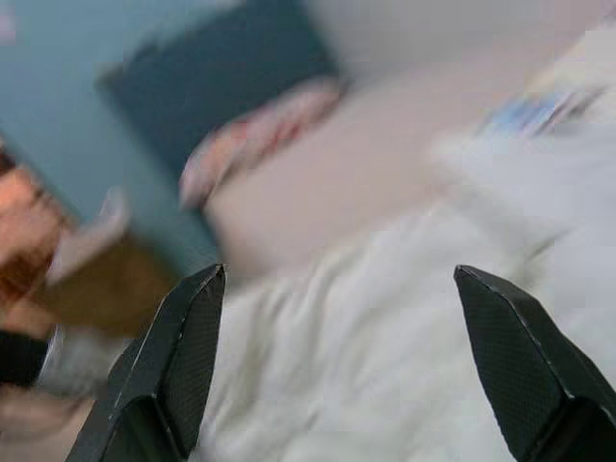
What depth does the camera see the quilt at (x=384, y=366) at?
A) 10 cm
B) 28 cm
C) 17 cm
B
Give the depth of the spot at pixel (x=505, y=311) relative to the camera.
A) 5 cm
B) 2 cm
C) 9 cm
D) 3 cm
C
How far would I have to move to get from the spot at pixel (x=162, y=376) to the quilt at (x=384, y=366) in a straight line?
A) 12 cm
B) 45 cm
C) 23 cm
C
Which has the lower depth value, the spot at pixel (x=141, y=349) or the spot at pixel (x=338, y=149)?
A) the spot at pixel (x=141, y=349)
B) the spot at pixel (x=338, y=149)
A
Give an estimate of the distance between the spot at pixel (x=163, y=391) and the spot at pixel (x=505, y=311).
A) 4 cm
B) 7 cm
B
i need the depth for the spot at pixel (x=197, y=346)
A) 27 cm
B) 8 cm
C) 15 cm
B
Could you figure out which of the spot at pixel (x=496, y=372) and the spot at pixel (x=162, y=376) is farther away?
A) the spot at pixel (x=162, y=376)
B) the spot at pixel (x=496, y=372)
B
